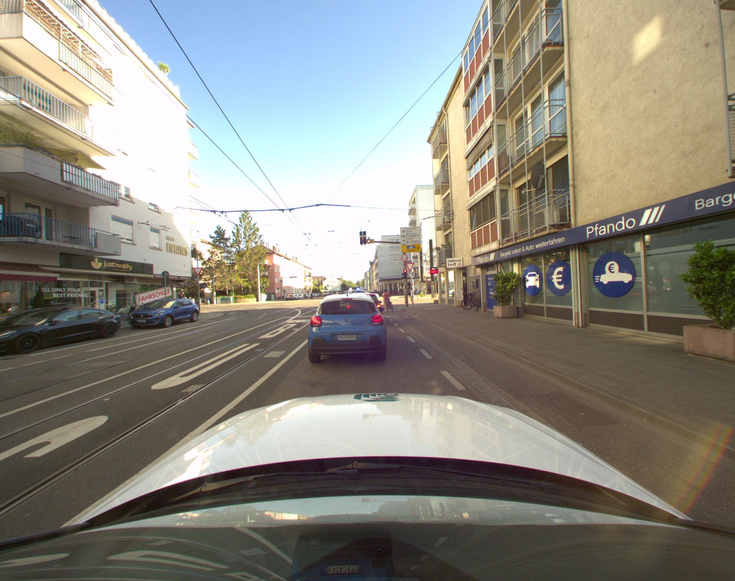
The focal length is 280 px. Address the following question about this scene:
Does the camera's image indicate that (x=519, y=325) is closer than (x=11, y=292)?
Yes

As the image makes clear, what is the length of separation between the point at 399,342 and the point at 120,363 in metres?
6.98

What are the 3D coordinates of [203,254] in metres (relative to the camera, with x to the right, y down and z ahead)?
(-40.42, -8.09, 65.80)

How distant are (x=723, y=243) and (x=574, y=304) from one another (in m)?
3.60

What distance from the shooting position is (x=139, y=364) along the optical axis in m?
6.38

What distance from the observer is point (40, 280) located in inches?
477

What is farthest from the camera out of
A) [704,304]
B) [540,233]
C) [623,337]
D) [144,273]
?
[144,273]

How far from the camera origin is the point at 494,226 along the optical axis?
12192 millimetres

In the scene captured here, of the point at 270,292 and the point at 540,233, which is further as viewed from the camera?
the point at 270,292

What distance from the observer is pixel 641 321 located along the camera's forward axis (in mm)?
6572

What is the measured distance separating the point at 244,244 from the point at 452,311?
57366 mm

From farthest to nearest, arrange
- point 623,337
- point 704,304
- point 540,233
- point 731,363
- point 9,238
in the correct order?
point 9,238, point 540,233, point 623,337, point 704,304, point 731,363

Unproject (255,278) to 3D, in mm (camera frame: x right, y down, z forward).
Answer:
(-29670, -2622, 69534)

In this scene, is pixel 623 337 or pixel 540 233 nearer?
pixel 623 337

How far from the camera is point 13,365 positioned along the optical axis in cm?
714

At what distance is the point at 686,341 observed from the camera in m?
4.83

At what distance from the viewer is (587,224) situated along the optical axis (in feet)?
23.9

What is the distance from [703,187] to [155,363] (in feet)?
38.8

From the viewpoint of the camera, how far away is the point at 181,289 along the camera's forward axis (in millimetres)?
58693

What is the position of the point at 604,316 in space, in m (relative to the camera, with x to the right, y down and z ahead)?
(6.38, 0.76, 7.54)

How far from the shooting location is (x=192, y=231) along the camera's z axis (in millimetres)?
26061

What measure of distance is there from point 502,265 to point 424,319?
4461 millimetres

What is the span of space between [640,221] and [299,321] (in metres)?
13.4
